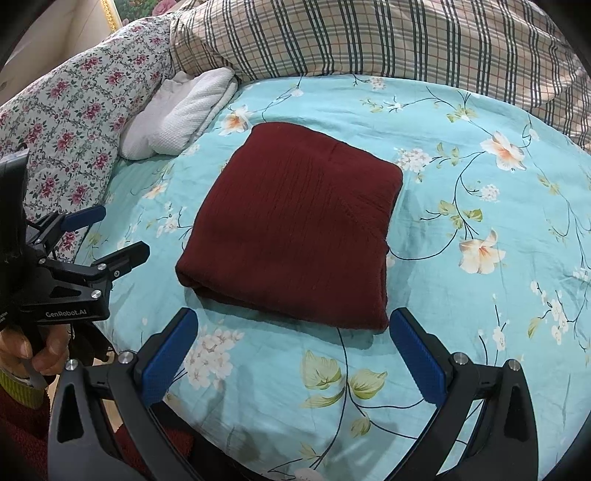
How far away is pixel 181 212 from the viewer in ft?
1.162

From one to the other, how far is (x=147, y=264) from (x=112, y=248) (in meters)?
0.143

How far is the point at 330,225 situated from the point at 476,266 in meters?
0.172

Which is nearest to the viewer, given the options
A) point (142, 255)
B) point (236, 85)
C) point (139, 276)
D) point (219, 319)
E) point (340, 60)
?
point (142, 255)

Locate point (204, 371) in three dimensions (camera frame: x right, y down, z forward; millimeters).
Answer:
(-95, 138, 203)

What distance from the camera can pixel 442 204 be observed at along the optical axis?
0.257 m

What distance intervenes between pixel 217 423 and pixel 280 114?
53.6 centimetres

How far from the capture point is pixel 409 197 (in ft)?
0.933

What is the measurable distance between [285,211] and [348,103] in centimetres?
34.4

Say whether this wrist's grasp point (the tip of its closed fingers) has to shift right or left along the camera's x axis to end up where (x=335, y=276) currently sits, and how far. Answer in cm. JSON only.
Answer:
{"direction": "right", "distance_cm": 3.5}

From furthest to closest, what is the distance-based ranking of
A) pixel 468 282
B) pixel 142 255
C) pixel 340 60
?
1. pixel 340 60
2. pixel 468 282
3. pixel 142 255

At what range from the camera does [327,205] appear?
219mm

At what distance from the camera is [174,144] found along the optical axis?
46.0 centimetres

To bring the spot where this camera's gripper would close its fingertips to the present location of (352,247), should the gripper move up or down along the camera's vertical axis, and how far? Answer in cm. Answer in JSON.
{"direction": "up", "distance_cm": 3.2}

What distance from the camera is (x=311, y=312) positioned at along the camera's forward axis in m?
0.189

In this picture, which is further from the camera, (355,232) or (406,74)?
(406,74)

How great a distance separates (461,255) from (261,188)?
23.7 centimetres

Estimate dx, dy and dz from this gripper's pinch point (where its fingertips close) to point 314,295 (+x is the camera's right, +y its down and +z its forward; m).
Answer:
(0.017, 0.008, 0.060)

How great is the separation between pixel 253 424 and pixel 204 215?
229 millimetres

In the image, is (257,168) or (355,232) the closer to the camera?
(355,232)

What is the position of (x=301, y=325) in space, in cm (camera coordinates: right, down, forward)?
(0.9, 8.1, 21.3)

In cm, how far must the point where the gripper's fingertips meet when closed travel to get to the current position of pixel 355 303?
6.8

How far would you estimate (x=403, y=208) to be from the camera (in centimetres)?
27.7

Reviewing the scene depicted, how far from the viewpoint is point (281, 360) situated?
0.197 m

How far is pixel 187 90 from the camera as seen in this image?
0.523m

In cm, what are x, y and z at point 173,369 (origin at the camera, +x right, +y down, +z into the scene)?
(-5.5, 5.8, 8.2)

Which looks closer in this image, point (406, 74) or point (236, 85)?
point (406, 74)
